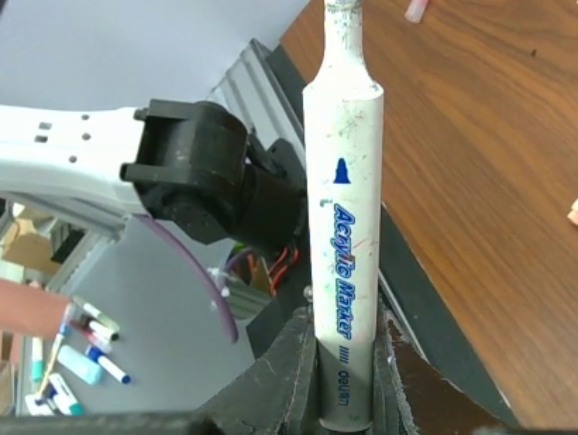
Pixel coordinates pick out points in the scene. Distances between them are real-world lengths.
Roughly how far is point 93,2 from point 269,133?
23.5 centimetres

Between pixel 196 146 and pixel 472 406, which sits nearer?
pixel 472 406

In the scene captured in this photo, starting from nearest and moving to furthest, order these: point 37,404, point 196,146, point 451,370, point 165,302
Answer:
point 451,370 → point 196,146 → point 165,302 → point 37,404

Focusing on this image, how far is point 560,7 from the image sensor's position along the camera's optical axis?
0.368m

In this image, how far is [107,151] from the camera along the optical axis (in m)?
0.397

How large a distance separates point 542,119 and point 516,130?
0.059ft

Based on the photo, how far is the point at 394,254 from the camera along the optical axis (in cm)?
39.9

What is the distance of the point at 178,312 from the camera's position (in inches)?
22.90

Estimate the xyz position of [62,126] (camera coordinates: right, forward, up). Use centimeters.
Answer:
(-15.5, 40.7, 6.2)

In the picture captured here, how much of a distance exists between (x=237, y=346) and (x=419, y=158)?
22.3 centimetres

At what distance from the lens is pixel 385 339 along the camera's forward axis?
4.47 inches

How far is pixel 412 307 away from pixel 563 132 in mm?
148

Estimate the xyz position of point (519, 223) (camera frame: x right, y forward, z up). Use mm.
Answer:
(142, 329, -4)

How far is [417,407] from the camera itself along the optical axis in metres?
0.079

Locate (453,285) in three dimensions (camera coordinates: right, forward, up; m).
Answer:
(0.106, 0.349, -0.044)

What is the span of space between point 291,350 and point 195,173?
28.6 centimetres

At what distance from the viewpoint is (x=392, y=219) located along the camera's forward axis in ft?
1.350

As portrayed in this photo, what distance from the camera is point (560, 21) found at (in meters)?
0.364

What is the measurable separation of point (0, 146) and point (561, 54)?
1.250 feet

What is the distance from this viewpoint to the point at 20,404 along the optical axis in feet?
2.586

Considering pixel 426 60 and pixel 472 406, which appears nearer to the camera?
pixel 472 406

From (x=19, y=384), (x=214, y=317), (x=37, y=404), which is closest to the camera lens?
(x=214, y=317)

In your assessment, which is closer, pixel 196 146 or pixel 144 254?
pixel 196 146
